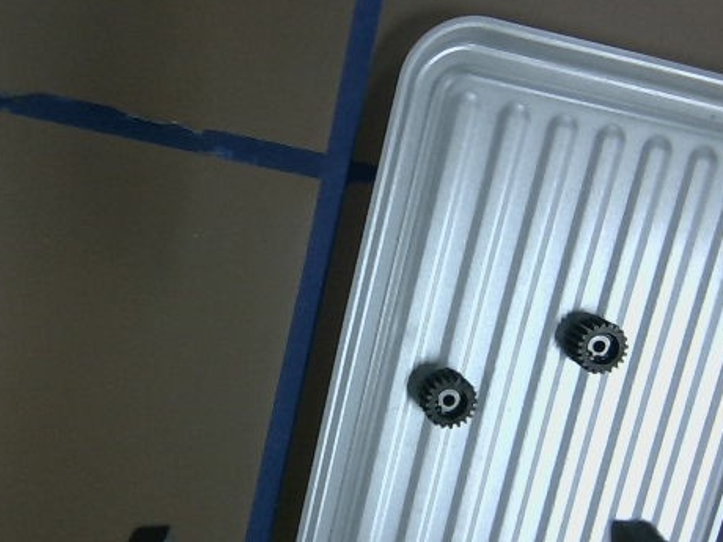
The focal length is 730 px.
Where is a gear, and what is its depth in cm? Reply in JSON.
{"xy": [593, 341], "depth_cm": 29.0}
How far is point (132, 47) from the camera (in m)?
0.27
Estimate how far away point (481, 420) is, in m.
0.30
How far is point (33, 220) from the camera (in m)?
0.27
